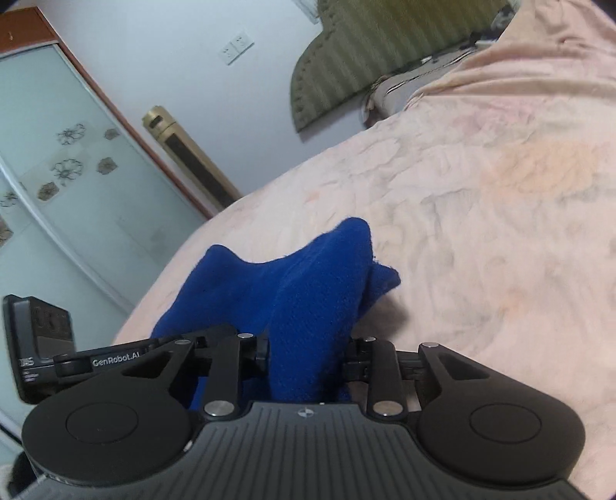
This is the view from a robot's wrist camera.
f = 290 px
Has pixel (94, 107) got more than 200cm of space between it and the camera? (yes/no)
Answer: no
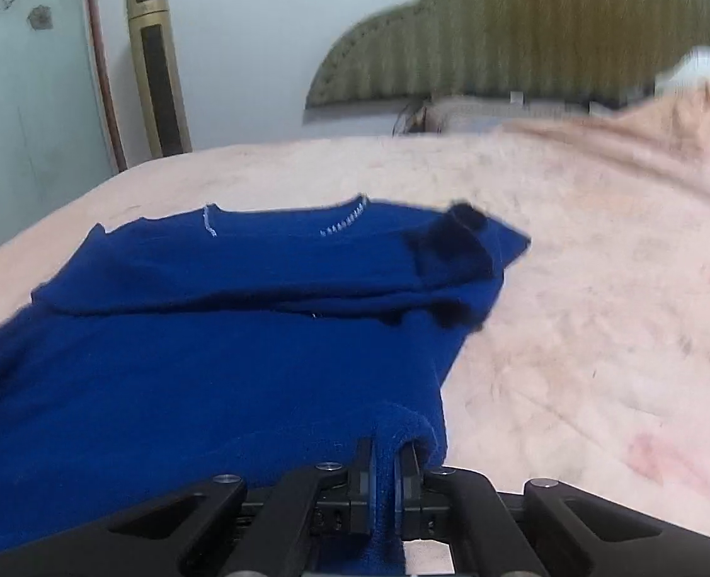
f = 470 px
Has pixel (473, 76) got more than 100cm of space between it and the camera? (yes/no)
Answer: yes
